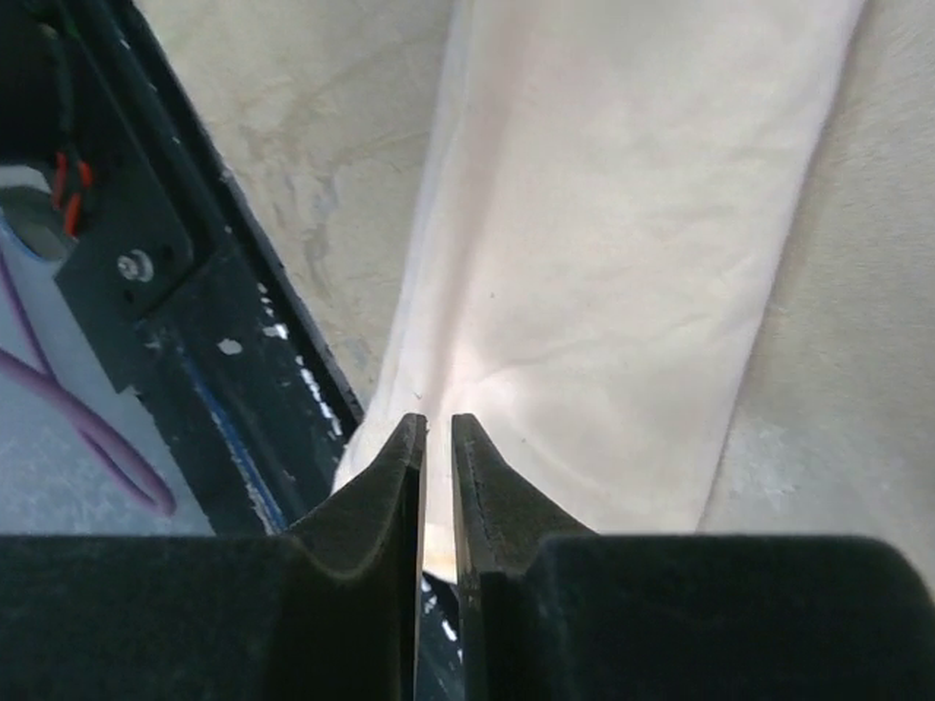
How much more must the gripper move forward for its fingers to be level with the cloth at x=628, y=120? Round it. 6 centimeters.
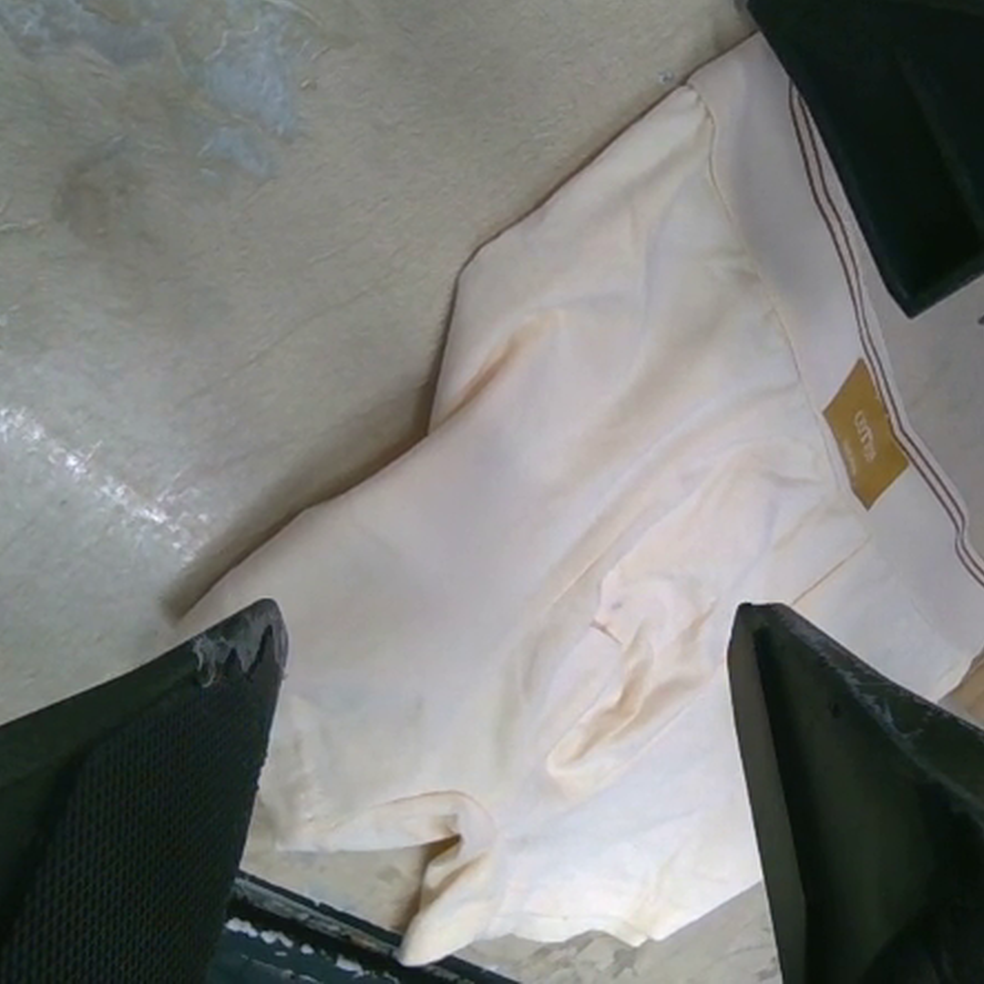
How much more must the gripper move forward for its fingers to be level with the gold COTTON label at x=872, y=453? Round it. 14 centimeters.
